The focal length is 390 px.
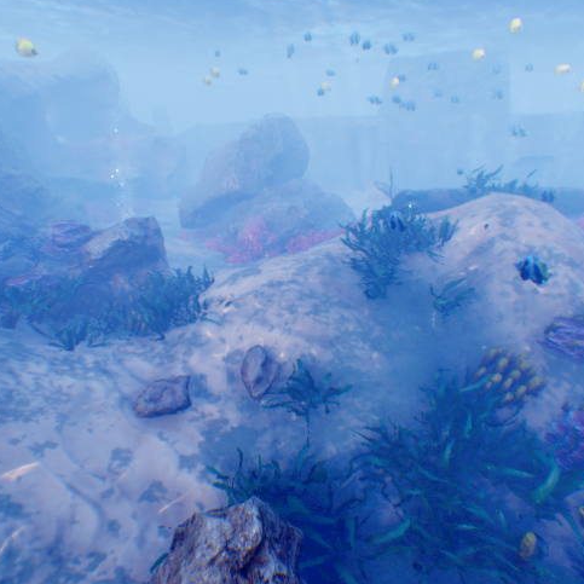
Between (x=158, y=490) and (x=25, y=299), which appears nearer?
(x=158, y=490)

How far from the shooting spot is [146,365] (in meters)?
8.83

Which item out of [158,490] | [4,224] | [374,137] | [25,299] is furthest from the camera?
[374,137]

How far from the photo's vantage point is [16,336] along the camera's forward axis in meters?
8.48

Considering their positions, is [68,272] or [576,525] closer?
[576,525]

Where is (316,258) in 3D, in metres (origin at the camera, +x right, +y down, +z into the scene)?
(0.66, -1.01, 11.27)

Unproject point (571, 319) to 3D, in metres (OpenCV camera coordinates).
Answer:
(6.03, 0.57, 8.94)

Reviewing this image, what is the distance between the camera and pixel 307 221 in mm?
16617

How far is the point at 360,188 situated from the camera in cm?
3364

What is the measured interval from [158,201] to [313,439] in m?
23.8

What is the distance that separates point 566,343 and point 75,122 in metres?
32.9

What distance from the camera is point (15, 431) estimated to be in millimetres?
6000

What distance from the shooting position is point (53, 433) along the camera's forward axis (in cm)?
629

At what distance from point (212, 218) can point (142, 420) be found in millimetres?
14263

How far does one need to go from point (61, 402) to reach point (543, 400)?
31.2 feet

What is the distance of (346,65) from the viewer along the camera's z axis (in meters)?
53.7

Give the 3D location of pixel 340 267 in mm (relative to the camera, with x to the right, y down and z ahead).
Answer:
(1299, -700, 10822)

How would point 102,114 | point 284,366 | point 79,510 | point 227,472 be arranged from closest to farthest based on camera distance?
point 79,510 → point 227,472 → point 284,366 → point 102,114

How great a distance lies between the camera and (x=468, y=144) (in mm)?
31427

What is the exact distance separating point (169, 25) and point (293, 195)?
73.6 feet

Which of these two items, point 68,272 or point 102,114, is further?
point 102,114

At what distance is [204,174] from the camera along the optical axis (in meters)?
20.4

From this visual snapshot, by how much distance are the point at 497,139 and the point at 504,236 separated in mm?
25649
